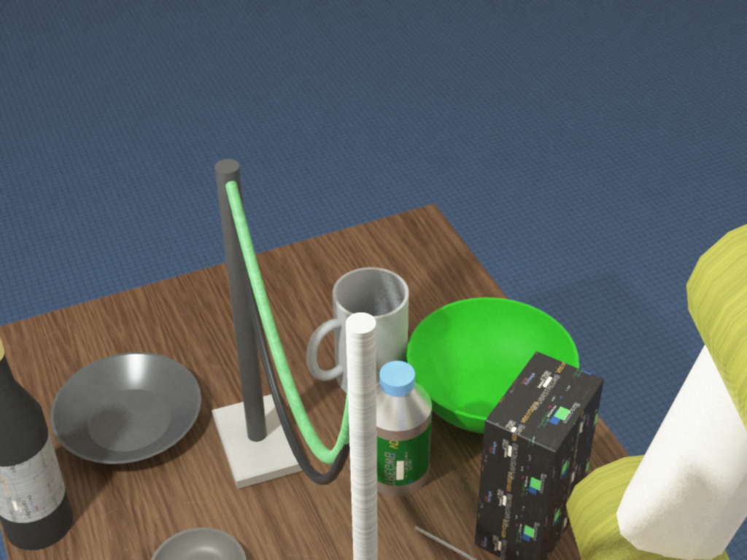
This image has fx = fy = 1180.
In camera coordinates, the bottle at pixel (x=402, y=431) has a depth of one hundred one centimetres.
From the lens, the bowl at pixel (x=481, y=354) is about one hundred nineteen centimetres away.
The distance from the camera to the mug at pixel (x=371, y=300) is one hundred seventeen centimetres.
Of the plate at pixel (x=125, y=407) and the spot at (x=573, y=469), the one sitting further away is the plate at pixel (x=125, y=407).
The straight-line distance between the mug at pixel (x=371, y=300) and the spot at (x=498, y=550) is twenty-eight centimetres.
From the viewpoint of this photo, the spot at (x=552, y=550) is one hundred three centimetres away.
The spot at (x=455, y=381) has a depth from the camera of one hundred seventeen centimetres.
